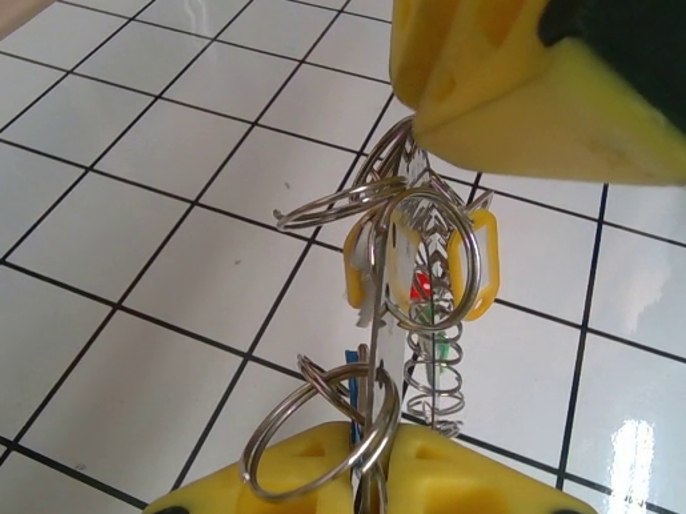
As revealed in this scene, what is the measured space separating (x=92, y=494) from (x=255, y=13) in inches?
19.14

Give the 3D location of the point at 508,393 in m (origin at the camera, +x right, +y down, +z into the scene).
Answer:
(0.103, 0.085, 0.322)

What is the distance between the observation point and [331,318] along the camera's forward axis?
13.96 inches

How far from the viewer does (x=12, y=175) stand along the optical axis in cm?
43.5

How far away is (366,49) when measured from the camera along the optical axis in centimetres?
53.3

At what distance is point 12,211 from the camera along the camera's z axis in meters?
0.414

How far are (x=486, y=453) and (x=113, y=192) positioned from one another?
1.101 feet

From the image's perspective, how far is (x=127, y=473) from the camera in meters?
0.299

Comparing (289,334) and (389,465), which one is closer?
(389,465)

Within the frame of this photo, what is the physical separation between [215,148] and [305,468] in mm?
409

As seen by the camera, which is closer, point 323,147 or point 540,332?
point 540,332

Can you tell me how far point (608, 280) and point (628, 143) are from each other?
0.345 metres

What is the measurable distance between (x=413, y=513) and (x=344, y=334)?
0.936 feet

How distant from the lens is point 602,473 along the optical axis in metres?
0.293

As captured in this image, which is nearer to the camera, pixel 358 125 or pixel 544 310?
pixel 544 310

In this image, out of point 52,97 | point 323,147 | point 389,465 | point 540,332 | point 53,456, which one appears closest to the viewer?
point 389,465

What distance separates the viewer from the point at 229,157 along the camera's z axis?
44.5 centimetres

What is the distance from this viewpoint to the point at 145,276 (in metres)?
0.377

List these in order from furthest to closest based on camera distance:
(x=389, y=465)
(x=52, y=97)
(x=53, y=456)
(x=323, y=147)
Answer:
(x=52, y=97), (x=323, y=147), (x=53, y=456), (x=389, y=465)

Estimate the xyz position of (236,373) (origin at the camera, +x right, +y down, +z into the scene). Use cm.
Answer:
(-6.7, 7.3, 33.3)

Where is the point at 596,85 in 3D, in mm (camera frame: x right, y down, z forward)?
(26, -18, 54)

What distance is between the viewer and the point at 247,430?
1.025 ft

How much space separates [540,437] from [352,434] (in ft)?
0.855
